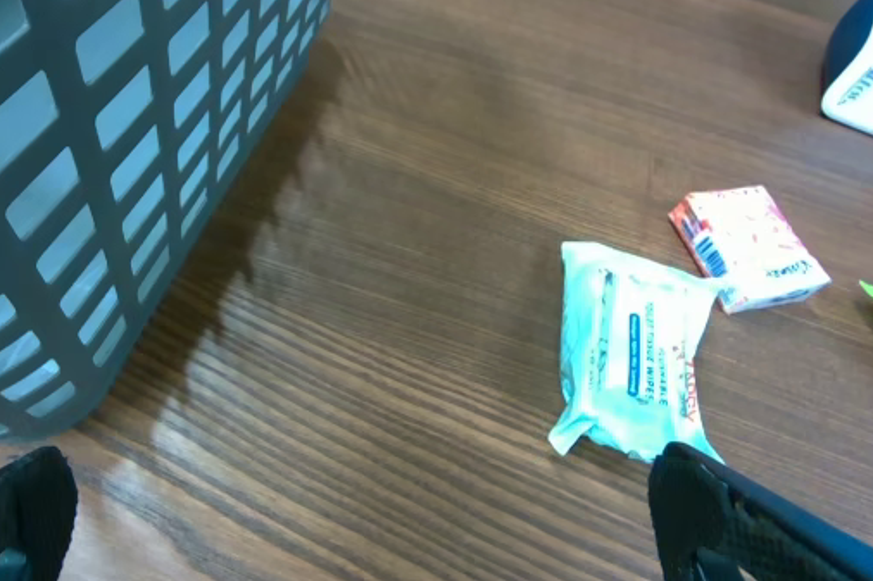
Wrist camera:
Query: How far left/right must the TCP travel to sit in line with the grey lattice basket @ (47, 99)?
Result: 2.8 inches left
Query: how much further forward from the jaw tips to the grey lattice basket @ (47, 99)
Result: approximately 2.4 inches
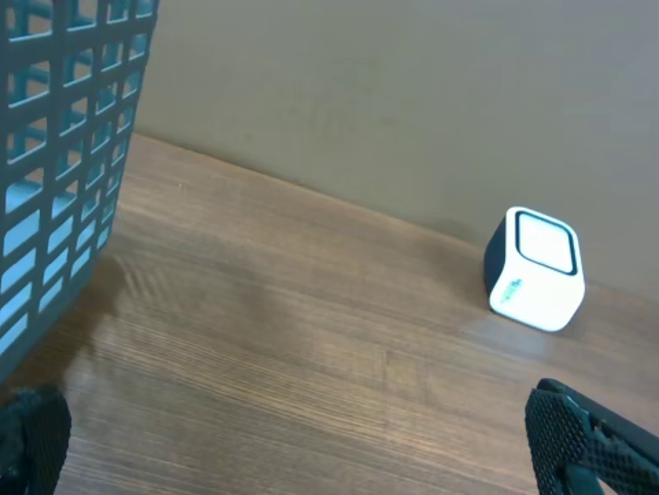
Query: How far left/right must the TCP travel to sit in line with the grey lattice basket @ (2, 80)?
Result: 3.9 inches left
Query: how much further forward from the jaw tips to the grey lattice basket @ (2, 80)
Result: approximately 3.4 inches
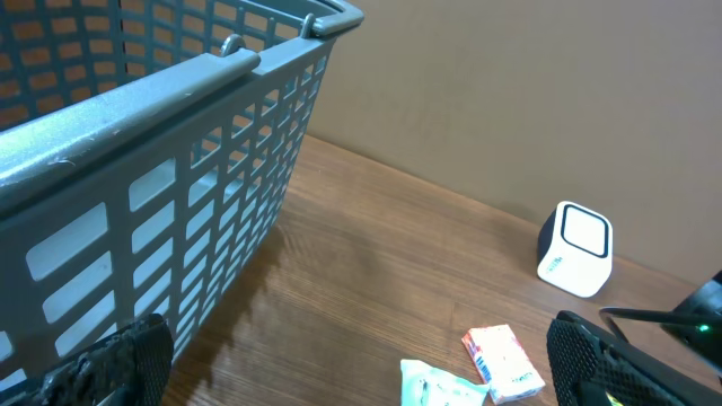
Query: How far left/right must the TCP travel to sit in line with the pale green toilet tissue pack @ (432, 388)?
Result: 2.5 inches right
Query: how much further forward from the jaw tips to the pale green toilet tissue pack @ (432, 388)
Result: approximately 6.0 inches
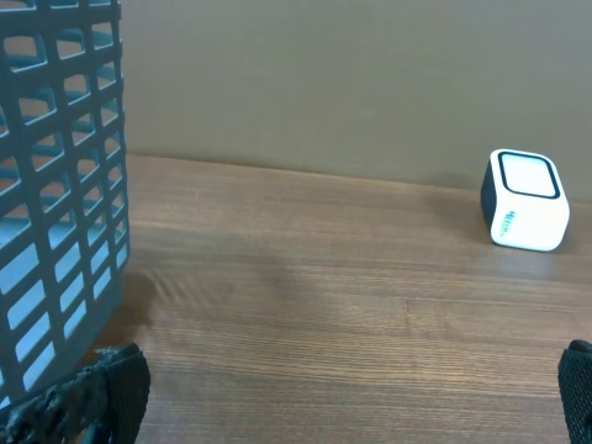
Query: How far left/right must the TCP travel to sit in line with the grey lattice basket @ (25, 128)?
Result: 5.8 inches left
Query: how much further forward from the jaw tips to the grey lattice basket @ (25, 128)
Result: approximately 4.2 inches
